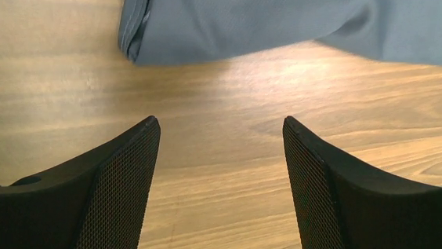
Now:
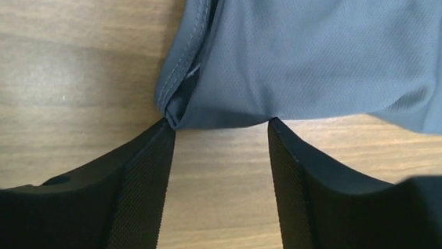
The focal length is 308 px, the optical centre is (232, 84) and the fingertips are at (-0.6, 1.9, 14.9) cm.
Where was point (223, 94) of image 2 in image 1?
[173, 30]
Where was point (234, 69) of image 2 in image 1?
[181, 7]
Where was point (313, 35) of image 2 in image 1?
out of view
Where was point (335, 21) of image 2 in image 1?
out of view
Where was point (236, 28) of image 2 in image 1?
out of view
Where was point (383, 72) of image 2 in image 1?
out of view
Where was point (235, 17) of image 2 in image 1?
out of view
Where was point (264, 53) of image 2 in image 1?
out of view
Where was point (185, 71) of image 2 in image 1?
[141, 15]
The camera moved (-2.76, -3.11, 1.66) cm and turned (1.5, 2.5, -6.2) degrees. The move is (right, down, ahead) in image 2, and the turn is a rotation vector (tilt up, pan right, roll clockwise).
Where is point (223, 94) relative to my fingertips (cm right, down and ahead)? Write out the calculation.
In image 1: (173, 30)
Lens distortion: small
With the camera's turn undone = (173, 30) rotated by (-1.5, -2.5, 6.2) degrees = (165, 31)
Parallax in y = 31 - 94 = -63 px
Pixels from centre = 31 - 84 = -53 px
Depth = (focal length * move down - pixels from centre * move ahead) / parallax = (308 * (-3.11) - (-53) * 1.66) / (-63) = (-957.88 - (-87.98)) / (-63) = -869.9 / (-63) = 13.8 cm
Right of the camera = (x - centre x) * depth / focal length = (223 - 232) * 13.8 / 308 = -0.4 cm
Down from the camera = (y - centre y) * depth / focal length = (94 - 84) * 13.8 / 308 = 0.4 cm
From the fingertips = (right, down, depth) - fingertips = (-0.4, 0.4, 13.8) - (-0.6, 1.9, 14.9) = (0.2, -1.5, -1.1) cm
If I closed now, would that point be between the fingertips? maybe
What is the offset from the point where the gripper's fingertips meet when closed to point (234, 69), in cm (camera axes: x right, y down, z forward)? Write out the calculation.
In image 1: (181, 7)
Lens distortion: small
With the camera's turn undone = (181, 7) rotated by (-1.5, -2.5, 6.2) degrees = (176, 9)
Parallax in y = 9 - 69 = -60 px
Pixels from centre = 9 - 84 = -75 px
Depth = (focal length * move down - pixels from centre * move ahead) / parallax = (308 * (-3.11) - (-75) * 1.66) / (-60) = (-957.88 - (-124.5)) / (-60) = -833.38 / (-60) = 13.9 cm
Right of the camera = (x - centre x) * depth / focal length = (234 - 232) * 13.9 / 308 = 0.1 cm
Down from the camera = (y - centre y) * depth / focal length = (69 - 84) * 13.9 / 308 = -0.7 cm
From the fingertips = (right, down, depth) - fingertips = (0.1, -0.7, 13.9) - (-0.6, 1.9, 14.9) = (0.7, -2.6, -1.0) cm
If I closed now, would that point be between the fingertips? no
